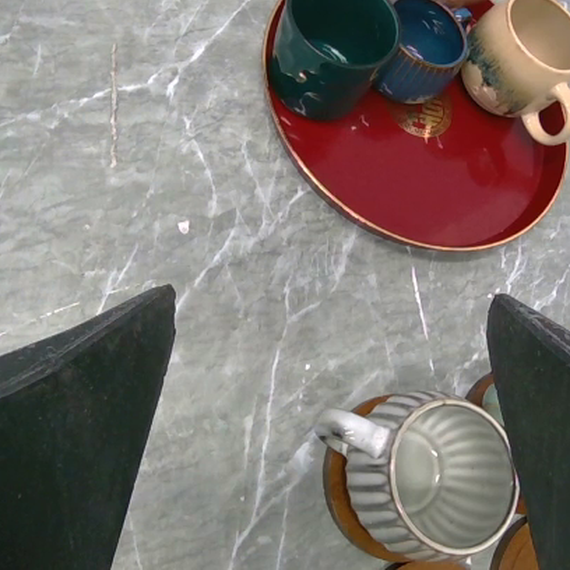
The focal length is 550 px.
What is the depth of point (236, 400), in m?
0.37
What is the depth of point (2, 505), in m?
0.08
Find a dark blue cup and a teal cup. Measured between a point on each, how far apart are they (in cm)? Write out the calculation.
Dark blue cup: pixel (442, 49), depth ~ 48.8 cm
Teal cup: pixel (340, 28), depth ~ 45.1 cm
Gap in the image plane ~ 9.1 cm
Depth gap = 48.8 - 45.1 = 3.7 cm
Straight-line distance = sqrt(gap in the image plane**2 + depth gap**2) = sqrt(9.1**2 + 3.7**2) = 9.8 cm
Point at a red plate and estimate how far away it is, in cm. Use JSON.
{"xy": [444, 175], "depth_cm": 49.1}
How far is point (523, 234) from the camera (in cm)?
47.5
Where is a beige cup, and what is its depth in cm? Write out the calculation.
Position in the image: (523, 66)
Edges: (502, 114), (566, 11)
Size in the image = sqrt((566 - 502)**2 + (114 - 11)**2) = 121 px
Physical size ~ 10.8 cm
Depth = focal length * physical size / size in the image = 550 * 10.8 / 121 = 49.1 cm
